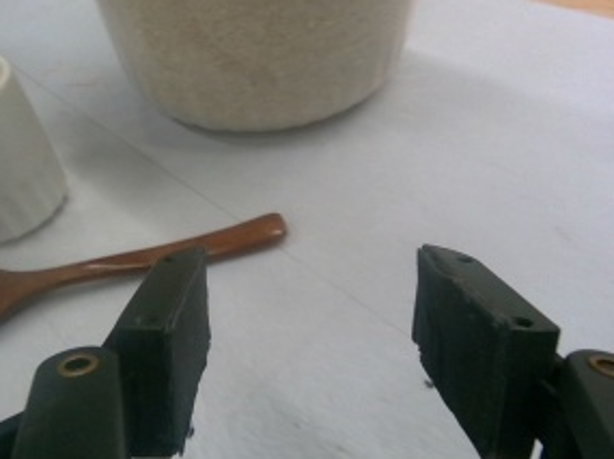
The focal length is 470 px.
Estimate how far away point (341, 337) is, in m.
0.179
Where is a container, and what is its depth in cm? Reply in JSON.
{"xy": [244, 63], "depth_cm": 21.1}
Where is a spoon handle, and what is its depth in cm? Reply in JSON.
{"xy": [259, 231], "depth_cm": 21.0}
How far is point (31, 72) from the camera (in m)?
0.338
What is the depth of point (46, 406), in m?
0.060
